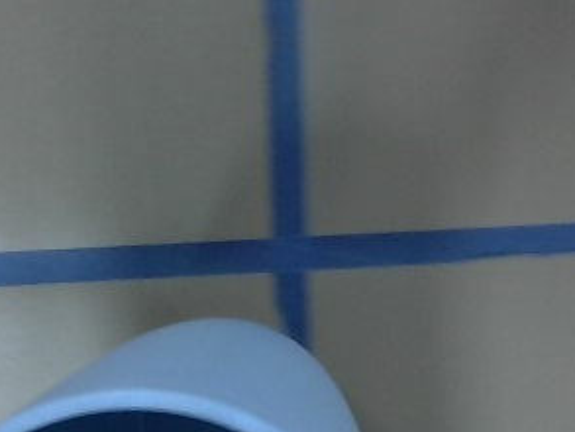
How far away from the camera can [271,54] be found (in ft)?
0.828

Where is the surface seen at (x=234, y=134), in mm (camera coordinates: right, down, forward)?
(-15, -23, 255)

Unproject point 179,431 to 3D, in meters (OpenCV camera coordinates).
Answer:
(-0.029, 0.058, 0.243)

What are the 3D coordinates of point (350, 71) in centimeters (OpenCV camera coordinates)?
(1.7, -4.0, 25.3)

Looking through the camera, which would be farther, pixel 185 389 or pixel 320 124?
pixel 320 124

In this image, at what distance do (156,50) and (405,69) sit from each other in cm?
6.9

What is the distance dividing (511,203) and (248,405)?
140 millimetres

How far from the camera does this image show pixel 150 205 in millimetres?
259

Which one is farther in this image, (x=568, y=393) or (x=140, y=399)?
(x=568, y=393)

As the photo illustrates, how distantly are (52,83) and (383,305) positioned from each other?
11.2 cm

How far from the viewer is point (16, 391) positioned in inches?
10.55

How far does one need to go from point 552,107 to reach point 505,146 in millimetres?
17

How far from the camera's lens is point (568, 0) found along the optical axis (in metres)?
0.249

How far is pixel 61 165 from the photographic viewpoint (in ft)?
0.844

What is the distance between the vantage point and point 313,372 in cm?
22.8

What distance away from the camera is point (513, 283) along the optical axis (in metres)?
0.262

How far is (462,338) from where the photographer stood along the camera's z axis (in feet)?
0.866

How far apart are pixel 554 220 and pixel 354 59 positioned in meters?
0.073

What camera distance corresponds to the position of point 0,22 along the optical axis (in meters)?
0.252

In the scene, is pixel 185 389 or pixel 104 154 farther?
pixel 104 154
